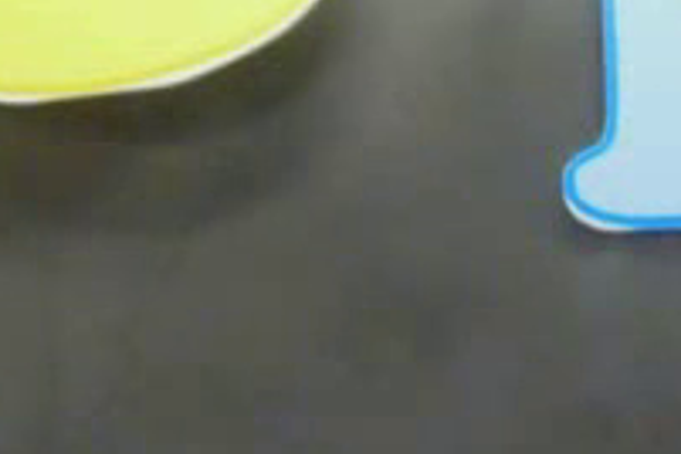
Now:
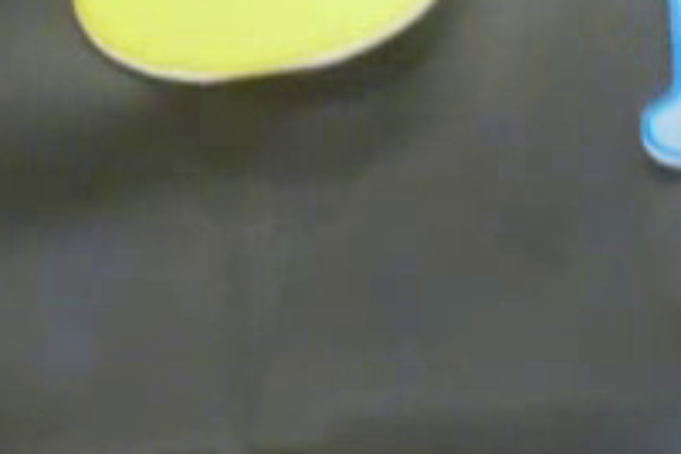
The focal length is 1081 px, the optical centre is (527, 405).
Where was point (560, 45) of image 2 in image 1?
[469, 77]
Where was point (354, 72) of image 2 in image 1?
[209, 100]
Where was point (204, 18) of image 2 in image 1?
[31, 26]
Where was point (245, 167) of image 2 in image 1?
[62, 210]
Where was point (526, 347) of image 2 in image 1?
[404, 451]
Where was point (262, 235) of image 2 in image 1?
[78, 297]
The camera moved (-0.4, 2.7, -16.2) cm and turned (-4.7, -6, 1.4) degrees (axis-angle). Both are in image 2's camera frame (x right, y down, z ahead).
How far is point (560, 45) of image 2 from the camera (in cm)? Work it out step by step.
In image 1: (469, 77)
Lens distortion: too large to triangulate
Depth by eye ~ 73.5 cm
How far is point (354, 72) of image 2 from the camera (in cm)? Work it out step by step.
In image 1: (209, 100)
Lens distortion: too large to triangulate
Depth by eye ~ 73.1 cm
